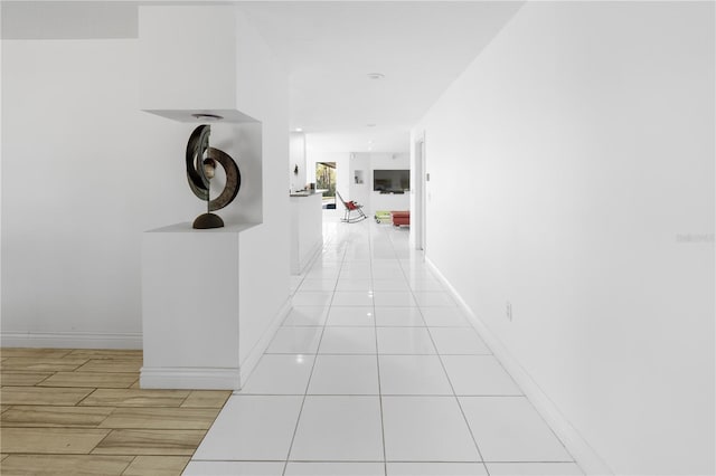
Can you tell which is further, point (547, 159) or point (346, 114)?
point (346, 114)

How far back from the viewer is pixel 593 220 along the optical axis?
1.89 metres

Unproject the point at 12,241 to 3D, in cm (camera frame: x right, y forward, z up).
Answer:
(-268, 345, -3)

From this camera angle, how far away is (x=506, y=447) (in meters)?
2.11

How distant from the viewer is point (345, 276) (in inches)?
239

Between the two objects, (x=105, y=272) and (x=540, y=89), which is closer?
(x=540, y=89)

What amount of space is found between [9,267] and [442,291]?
4.16 meters

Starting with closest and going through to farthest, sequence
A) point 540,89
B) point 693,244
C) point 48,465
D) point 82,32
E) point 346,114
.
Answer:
point 693,244
point 48,465
point 540,89
point 82,32
point 346,114

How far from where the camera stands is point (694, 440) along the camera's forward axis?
1.34 metres

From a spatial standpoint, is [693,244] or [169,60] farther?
[169,60]

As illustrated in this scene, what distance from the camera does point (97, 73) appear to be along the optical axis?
3320mm

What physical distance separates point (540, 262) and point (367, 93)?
3.59 m

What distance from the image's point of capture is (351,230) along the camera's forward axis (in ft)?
39.2

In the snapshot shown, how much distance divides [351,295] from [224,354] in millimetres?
2368

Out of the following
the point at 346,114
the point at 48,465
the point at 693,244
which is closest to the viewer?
the point at 693,244

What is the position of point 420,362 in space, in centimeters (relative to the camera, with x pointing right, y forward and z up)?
(44, 312, -88)

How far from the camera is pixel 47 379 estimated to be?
9.55 ft

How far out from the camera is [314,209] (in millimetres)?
8414

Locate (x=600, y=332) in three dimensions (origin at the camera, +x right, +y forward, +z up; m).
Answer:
(1.01, 1.85, -0.39)

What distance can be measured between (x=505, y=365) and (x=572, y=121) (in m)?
1.69

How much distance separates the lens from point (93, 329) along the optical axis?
3.46 meters

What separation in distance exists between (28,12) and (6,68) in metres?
0.78

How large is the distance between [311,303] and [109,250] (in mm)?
2011
